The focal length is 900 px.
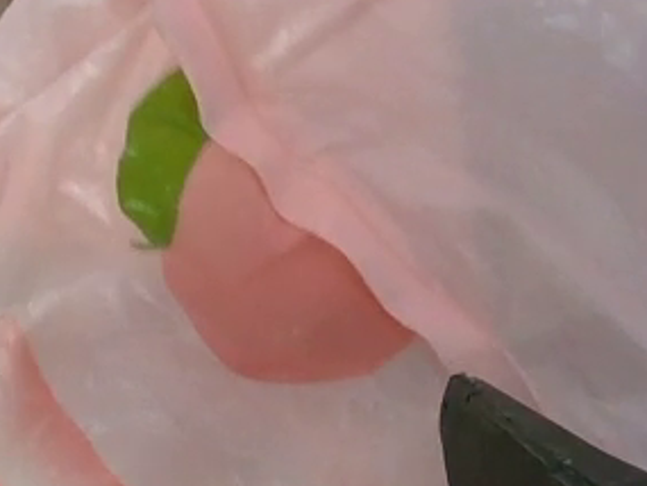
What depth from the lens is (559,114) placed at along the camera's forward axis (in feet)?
0.654

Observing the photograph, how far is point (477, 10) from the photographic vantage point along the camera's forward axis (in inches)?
7.80

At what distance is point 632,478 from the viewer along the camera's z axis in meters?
0.103

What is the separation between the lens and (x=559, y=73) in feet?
0.659

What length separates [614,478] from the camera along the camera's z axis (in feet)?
0.337

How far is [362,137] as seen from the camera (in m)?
0.189

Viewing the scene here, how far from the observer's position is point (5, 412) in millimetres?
192

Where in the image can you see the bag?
(500, 89)
